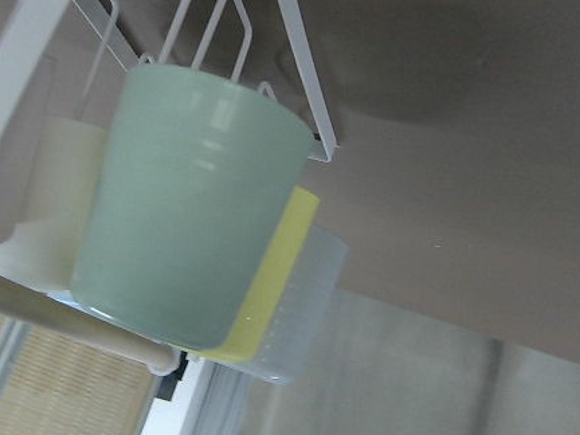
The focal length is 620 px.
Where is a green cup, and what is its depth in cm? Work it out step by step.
Location: (207, 156)
Endpoints: (145, 333), (229, 81)
Size in the image = √((229 − 145)² + (333 − 81)²) = 266 px
Real size ≈ 8.3 cm
Depth = focal length × real size / size in the image = 620 × 8.3 / 266 = 19.3 cm
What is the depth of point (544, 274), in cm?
50.8
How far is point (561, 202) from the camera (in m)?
0.381
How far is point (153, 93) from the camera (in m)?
0.206
